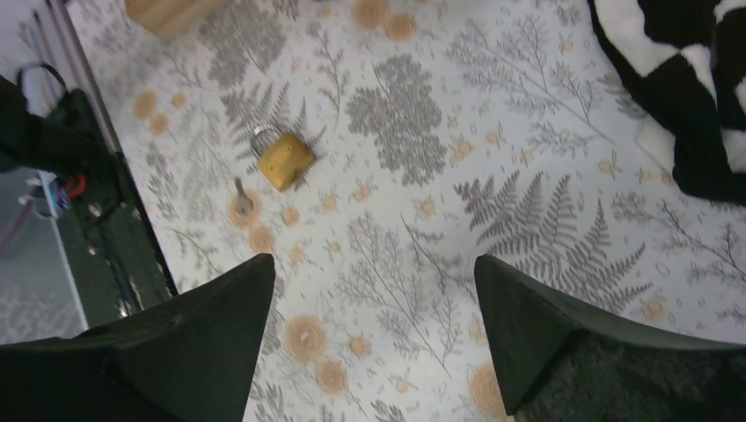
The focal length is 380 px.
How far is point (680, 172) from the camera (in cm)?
24.6
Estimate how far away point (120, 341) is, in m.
0.065
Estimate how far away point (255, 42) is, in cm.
42.6
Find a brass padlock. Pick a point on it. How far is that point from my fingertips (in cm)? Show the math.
Where the fingertips would meet: pixel (374, 262), depth ≈ 14.9 cm
Brass padlock: pixel (286, 158), depth ≈ 36.5 cm
Forward = object depth − fingertip depth = 36.5 − 14.9 = 21.6 cm
Right of the fingertips ≈ -8.6 cm
Down from the fingertips ≈ -7.3 cm
Total distance = √(forward² + right² + down²) = √(21.6² + (-8.6)² + (-7.3)²) = 24.4 cm
